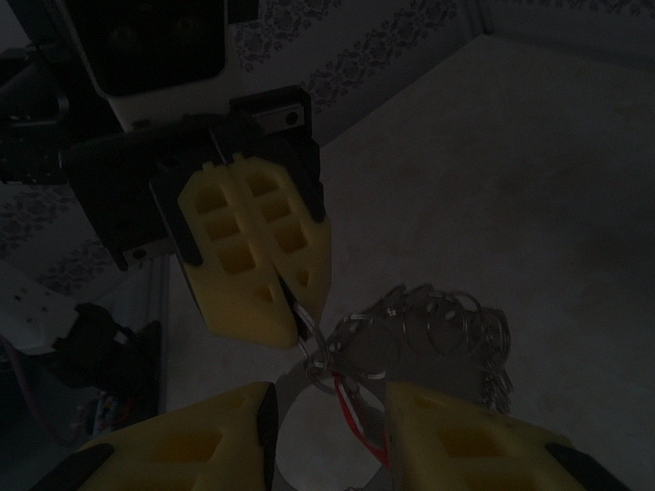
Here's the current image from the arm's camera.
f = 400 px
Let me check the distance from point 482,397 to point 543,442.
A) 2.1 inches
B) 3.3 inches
B
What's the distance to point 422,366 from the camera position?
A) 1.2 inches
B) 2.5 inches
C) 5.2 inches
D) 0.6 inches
C
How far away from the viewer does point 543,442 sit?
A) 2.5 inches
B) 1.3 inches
A
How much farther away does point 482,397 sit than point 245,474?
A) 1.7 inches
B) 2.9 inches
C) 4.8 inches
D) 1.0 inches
B
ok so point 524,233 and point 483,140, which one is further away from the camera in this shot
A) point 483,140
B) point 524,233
A
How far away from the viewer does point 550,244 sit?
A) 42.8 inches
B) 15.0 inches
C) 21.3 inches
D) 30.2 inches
B
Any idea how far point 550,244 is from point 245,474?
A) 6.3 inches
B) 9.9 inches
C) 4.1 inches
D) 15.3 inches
D
